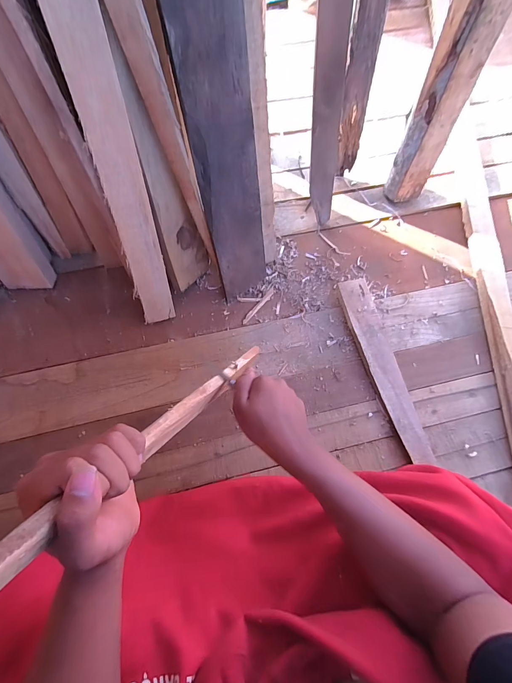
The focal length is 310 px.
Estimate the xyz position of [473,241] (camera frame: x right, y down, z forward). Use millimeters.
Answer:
(477, -213, 752)

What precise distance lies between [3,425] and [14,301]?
24.1 centimetres

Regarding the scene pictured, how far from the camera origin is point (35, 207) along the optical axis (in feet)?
1.832

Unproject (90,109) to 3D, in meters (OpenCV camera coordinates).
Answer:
(-0.199, -0.272, 0.395)

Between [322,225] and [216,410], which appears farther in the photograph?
[322,225]

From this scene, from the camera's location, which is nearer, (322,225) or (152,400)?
(152,400)

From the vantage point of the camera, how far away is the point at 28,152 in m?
0.501

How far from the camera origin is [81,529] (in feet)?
0.575

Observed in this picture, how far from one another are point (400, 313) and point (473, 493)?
1.241ft

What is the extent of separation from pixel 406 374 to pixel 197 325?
1.362 ft

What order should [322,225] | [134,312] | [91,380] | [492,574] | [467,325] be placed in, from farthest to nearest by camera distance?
[322,225]
[467,325]
[134,312]
[91,380]
[492,574]

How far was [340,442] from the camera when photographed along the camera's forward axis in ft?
1.809

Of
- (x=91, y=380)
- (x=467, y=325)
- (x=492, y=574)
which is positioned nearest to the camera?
(x=492, y=574)

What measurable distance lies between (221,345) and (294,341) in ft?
0.470

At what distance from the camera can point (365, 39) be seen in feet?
2.147

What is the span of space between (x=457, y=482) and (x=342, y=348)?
0.970ft

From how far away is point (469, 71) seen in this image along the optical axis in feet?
2.008

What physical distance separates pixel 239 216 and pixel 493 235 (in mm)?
571

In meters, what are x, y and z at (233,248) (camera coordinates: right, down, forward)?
(-0.043, -0.158, 0.573)

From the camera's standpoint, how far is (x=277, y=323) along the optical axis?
645mm

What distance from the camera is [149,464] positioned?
0.503m

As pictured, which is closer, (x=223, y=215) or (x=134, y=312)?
(x=223, y=215)

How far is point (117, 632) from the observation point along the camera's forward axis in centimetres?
24.3
